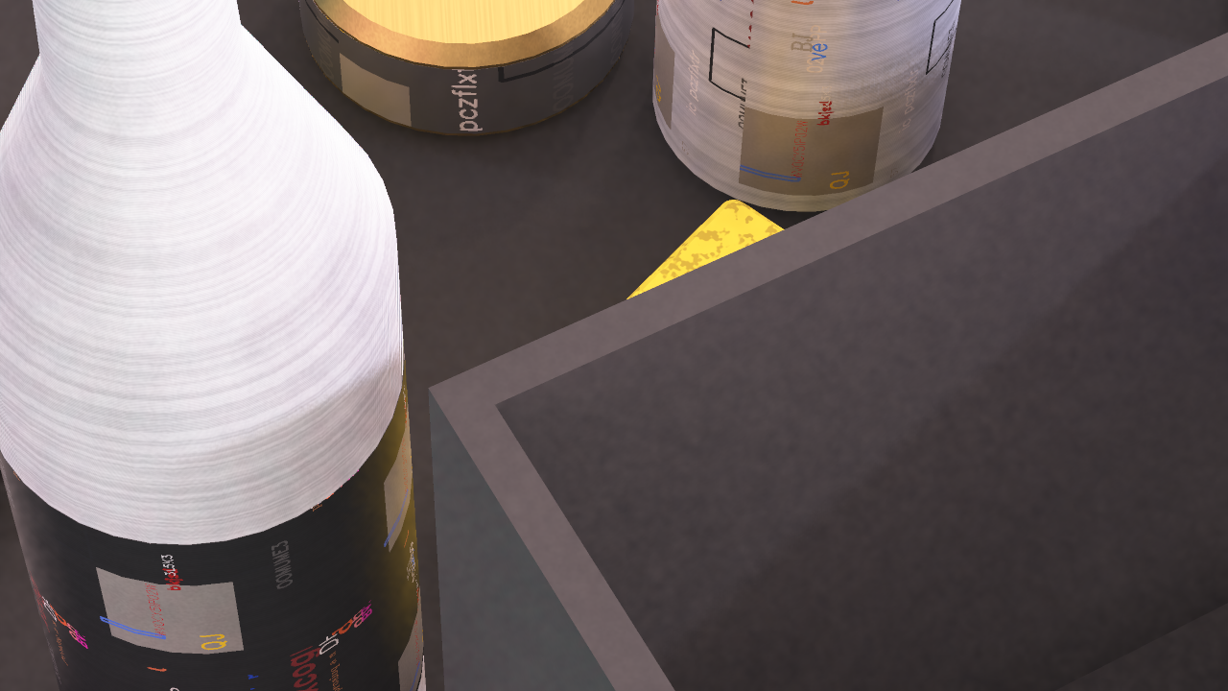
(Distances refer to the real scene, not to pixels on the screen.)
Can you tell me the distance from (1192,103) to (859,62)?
0.680 ft

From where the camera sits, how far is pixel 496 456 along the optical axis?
1.592ft

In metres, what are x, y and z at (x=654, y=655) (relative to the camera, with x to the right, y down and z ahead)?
(0.008, 0.057, 0.589)

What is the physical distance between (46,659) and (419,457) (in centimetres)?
9.8

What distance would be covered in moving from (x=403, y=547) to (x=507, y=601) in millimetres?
111

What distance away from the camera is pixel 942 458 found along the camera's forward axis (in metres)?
0.587

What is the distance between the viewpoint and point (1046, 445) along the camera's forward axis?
1.988ft

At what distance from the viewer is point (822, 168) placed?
2.506ft

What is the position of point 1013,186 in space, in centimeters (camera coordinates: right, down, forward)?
(6.5, -2.6, 52.1)

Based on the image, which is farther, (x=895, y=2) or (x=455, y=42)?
(x=455, y=42)

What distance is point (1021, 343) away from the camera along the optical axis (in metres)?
0.567

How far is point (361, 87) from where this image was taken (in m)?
0.789

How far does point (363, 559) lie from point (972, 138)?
0.873 feet

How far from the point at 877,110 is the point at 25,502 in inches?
10.22

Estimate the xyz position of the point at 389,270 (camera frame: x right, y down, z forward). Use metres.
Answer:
(-0.038, -0.013, 0.544)

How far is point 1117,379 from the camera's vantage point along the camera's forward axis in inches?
23.60

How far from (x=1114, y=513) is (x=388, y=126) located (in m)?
0.235

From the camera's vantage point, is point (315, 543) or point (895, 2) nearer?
point (315, 543)

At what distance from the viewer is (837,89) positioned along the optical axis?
73.9 cm

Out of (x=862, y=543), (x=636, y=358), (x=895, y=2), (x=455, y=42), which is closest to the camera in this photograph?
(x=636, y=358)

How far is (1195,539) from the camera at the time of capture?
26.87 inches

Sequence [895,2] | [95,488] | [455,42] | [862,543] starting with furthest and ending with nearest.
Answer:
1. [455,42]
2. [895,2]
3. [862,543]
4. [95,488]
